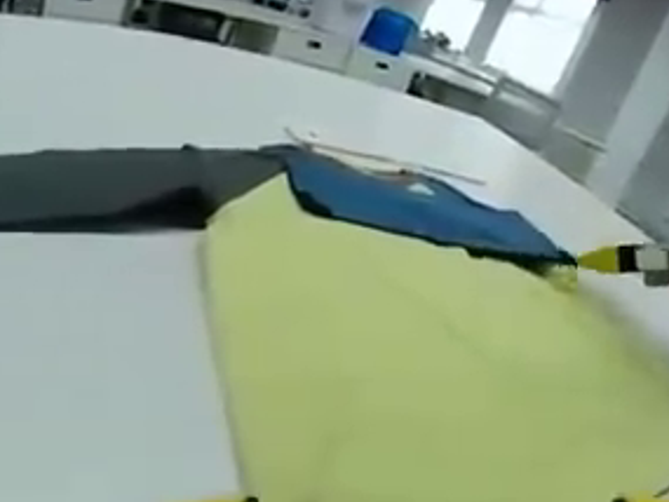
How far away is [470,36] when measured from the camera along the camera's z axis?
20.510ft

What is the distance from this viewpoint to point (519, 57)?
570.5cm

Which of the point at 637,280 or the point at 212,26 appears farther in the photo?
the point at 212,26

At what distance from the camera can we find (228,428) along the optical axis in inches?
7.62

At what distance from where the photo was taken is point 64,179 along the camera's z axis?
31.8 centimetres

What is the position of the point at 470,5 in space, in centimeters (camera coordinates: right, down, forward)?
(176.3, -351.8, 623.6)

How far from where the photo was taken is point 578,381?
0.299 meters

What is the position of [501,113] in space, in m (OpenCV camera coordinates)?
(0.974, -0.846, 2.796)

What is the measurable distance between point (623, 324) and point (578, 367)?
0.138 metres

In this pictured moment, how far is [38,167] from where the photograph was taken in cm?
32.2

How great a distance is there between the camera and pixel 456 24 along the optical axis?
20.962 feet

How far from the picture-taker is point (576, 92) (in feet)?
13.919

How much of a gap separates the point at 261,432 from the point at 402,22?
2.843 meters

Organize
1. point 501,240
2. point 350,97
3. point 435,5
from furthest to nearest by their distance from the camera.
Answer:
point 435,5
point 350,97
point 501,240

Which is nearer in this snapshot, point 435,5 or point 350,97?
point 350,97

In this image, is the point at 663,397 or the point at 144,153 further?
the point at 144,153

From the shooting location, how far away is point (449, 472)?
20.1cm

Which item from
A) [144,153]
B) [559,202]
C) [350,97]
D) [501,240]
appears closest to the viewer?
[144,153]

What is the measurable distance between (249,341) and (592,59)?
16.352 feet

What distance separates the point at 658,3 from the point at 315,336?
4.951 meters

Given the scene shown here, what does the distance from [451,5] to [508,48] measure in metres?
1.197

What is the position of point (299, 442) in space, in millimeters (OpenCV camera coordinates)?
(-17, 78, 195)

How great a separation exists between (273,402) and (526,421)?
0.140 meters
